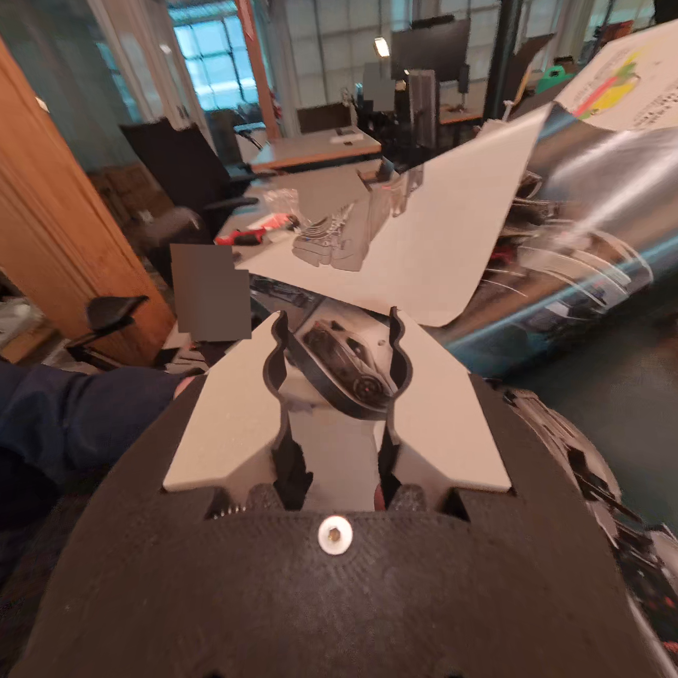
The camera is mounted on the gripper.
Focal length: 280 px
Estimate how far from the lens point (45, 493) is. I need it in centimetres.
About 36.8 centimetres.
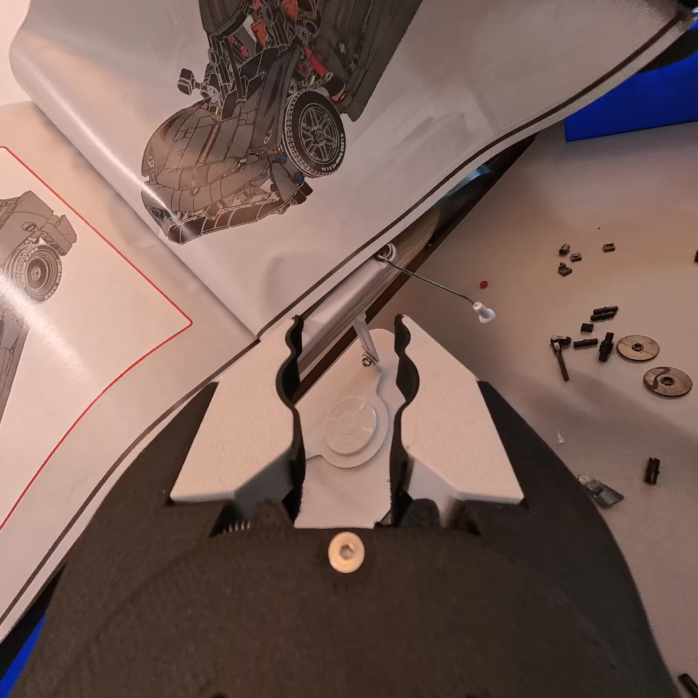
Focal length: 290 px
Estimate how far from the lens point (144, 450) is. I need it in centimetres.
About 7.1 centimetres.
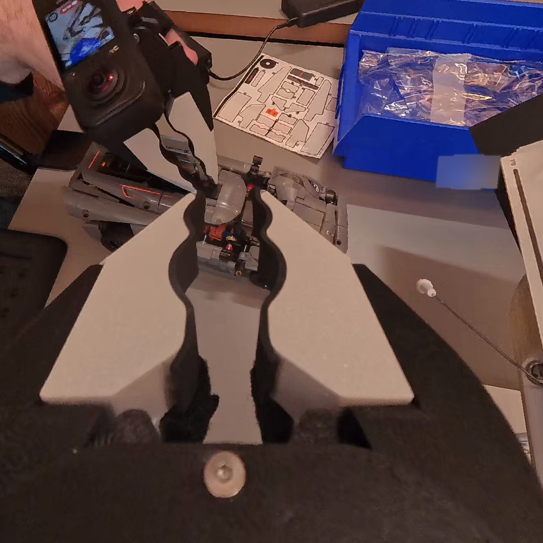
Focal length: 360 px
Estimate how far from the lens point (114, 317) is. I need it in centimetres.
About 7.6 centimetres.
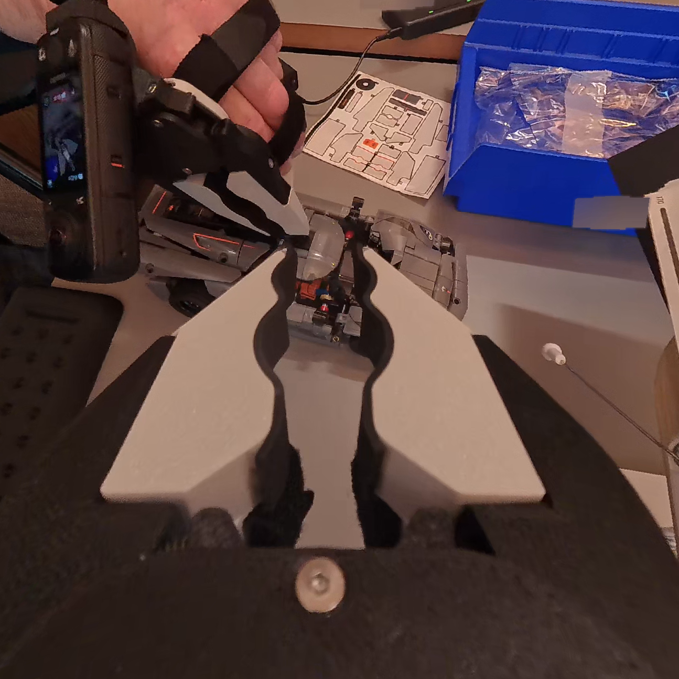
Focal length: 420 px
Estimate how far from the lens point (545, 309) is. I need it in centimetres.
About 38.9 centimetres.
